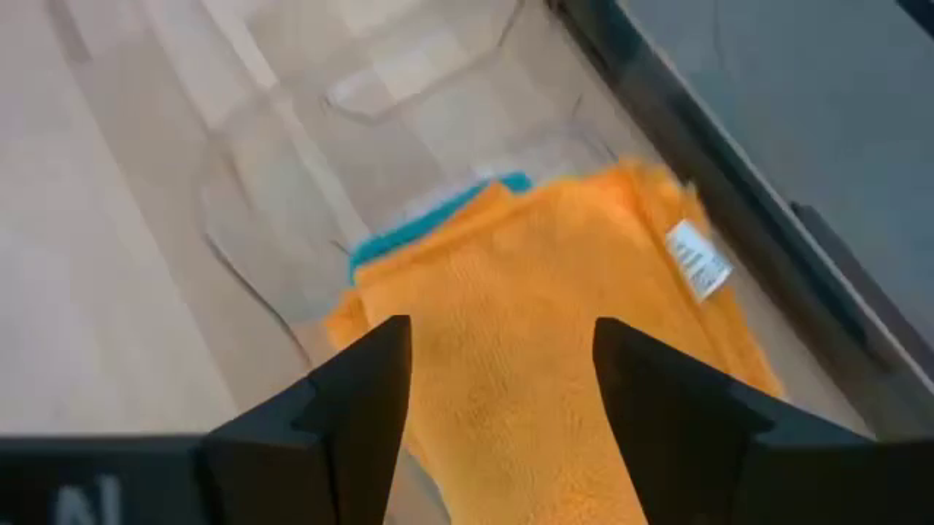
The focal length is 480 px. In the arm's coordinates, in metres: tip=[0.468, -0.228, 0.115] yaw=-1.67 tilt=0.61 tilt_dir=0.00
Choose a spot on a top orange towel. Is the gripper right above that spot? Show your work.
Top orange towel: pixel (555, 305)
Going straight down, the gripper lands at: (513, 351)
Error right in the image ≈ 0.013 m
Error up in the image ≈ 0.012 m
Image right, in the arm's axes = (cos(yaw), sin(yaw)) = (cos(-1.67), sin(-1.67)) = (-0.099, -0.995)
Image up, in the arm's axes = (-sin(yaw), cos(yaw)) = (0.995, -0.099)
Move = error right · image right + error up · image up = 0.013 · (-0.099, -0.995) + 0.012 · (0.995, -0.099) = (0.011, -0.014) m
New position = tip + move = (0.468, -0.228) + (0.011, -0.014) = (0.479, -0.242) m
Distance to move = √(0.011² + (-0.014)²) = 0.018 m
Lined up (within 0.02 m)? 0.018 < 0.02, so yes
